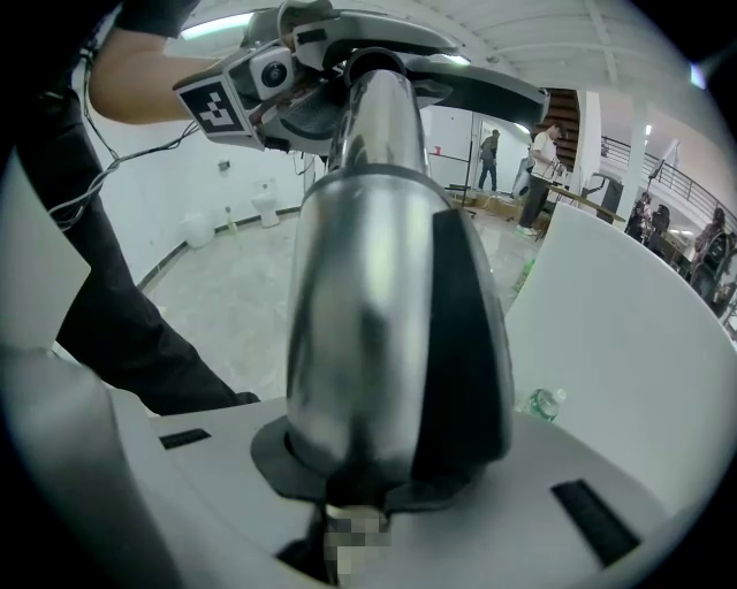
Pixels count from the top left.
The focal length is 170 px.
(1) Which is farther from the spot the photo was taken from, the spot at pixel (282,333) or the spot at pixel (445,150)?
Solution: spot at pixel (445,150)
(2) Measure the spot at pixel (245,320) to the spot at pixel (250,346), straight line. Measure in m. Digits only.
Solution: 0.210
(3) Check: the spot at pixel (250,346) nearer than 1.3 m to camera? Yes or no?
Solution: Yes
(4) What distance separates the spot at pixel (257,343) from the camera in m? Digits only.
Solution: 0.710
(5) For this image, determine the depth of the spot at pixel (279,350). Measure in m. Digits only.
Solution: 0.686
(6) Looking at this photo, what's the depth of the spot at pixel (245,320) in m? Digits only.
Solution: 0.827
